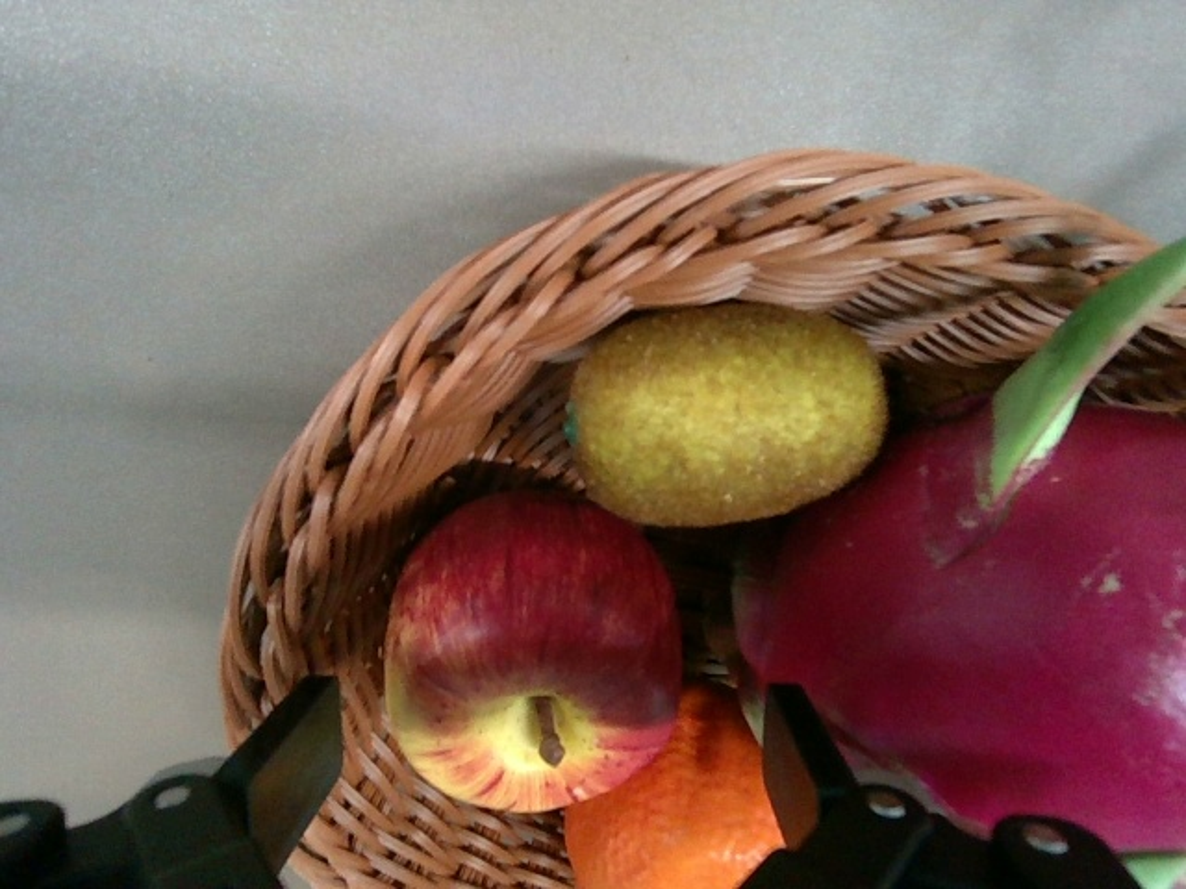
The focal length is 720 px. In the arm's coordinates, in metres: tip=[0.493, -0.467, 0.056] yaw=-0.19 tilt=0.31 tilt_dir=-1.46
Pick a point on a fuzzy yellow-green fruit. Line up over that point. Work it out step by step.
Fuzzy yellow-green fruit: pixel (725, 412)
Where the gripper would land: (553, 723)
Gap right in the picture: about 0.033 m
Gap up in the picture: about 0.077 m
Picture right, in the arm's axes = (cos(yaw), sin(yaw)) = (cos(-0.19), sin(-0.19)) = (0.982, -0.189)
Picture up, in the arm's axes = (-sin(yaw), cos(yaw)) = (0.189, 0.982)
Move = gap right * picture right + gap up * picture up = 0.033 * (0.982, -0.189) + 0.077 * (0.189, 0.982) = (0.047, 0.069) m
New position = tip + move = (0.493, -0.467) + (0.047, 0.069) = (0.540, -0.398) m
Length of the move = sqrt(0.047^2 + 0.069^2) = 0.083 m
Lined up before the move (within 0.02 m)? 0.083 >= 0.02, so no
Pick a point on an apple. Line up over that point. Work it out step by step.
Apple: pixel (534, 649)
Where the gripper would land: (553, 723)
Gap right in the picture: about -0.004 m
Gap up in the picture: about 0.030 m
Picture right, in the arm's axes = (cos(yaw), sin(yaw)) = (cos(-0.19), sin(-0.19)) = (0.982, -0.189)
Picture up, in the arm's axes = (-sin(yaw), cos(yaw)) = (0.189, 0.982)
Move = gap right * picture right + gap up * picture up = -0.004 * (0.982, -0.189) + 0.030 * (0.189, 0.982) = (0.002, 0.030) m
New position = tip + move = (0.493, -0.467) + (0.002, 0.030) = (0.495, -0.437) m
Length of the move = sqrt(0.002^2 + 0.030^2) = 0.030 m
Lined up before the move (within 0.02 m)? 0.030 >= 0.02, so no
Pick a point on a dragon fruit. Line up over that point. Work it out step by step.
Dragon fruit: pixel (981, 621)
Where the gripper would land: (553, 723)
Gap right in the picture: about 0.074 m
Gap up in the picture: about 0.044 m
Picture right, in the arm's axes = (cos(yaw), sin(yaw)) = (cos(-0.19), sin(-0.19)) = (0.982, -0.189)
Picture up, in the arm's axes = (-sin(yaw), cos(yaw)) = (0.189, 0.982)
Move = gap right * picture right + gap up * picture up = 0.074 * (0.982, -0.189) + 0.044 * (0.189, 0.982) = (0.081, 0.029) m
New position = tip + move = (0.493, -0.467) + (0.081, 0.029) = (0.574, -0.438) m
Length of the move = sqrt(0.081^2 + 0.029^2) = 0.086 m
Lined up before the move (within 0.02 m)? 0.086 >= 0.02, so no
